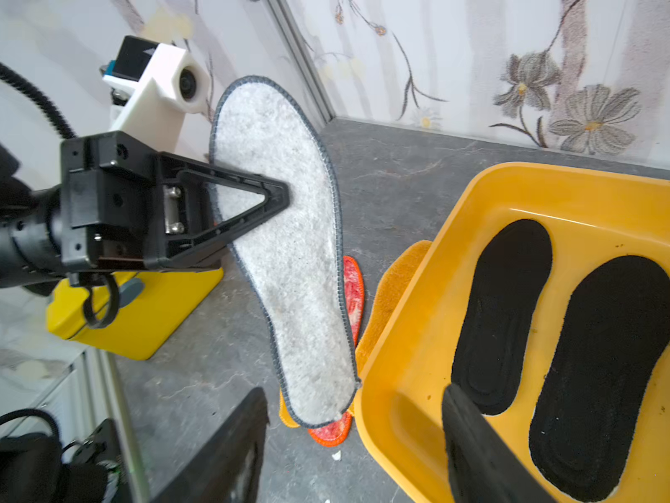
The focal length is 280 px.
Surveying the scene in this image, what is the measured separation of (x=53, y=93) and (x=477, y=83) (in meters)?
0.694

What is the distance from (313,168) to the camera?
7.30 inches

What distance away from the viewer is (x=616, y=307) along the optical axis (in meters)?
0.270

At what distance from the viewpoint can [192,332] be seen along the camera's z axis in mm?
540

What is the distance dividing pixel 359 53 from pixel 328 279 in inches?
22.56

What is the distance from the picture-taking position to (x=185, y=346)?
52.7cm

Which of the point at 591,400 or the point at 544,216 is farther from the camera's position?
the point at 544,216

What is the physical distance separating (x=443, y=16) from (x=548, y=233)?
0.349 metres

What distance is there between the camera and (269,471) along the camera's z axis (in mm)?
349

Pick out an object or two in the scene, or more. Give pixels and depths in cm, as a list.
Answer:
- shallow yellow-orange plastic storage box (411, 348): 32.7 cm

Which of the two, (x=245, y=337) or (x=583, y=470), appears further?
(x=245, y=337)

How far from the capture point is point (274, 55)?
0.668 metres

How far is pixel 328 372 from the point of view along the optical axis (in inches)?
8.07

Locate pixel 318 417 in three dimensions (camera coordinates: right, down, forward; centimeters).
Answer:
(-1.1, 11.1, 20.8)

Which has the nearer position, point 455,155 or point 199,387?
point 199,387

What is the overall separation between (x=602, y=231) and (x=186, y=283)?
2.059 feet

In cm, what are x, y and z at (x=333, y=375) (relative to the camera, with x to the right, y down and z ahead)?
(-0.1, 8.2, 20.6)

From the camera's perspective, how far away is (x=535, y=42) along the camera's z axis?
36.9 centimetres
